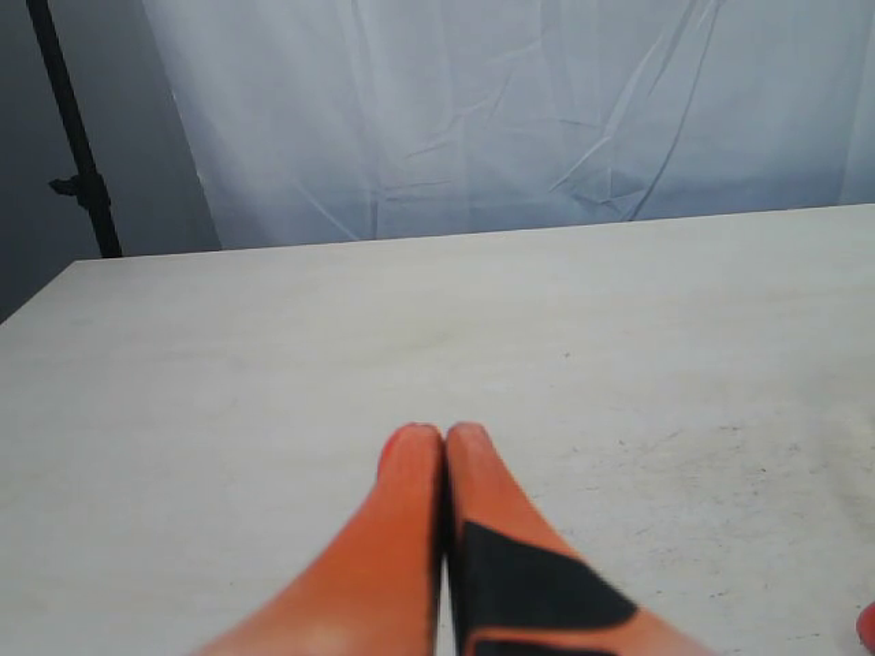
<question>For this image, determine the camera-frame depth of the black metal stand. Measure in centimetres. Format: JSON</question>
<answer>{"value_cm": 68.3}</answer>
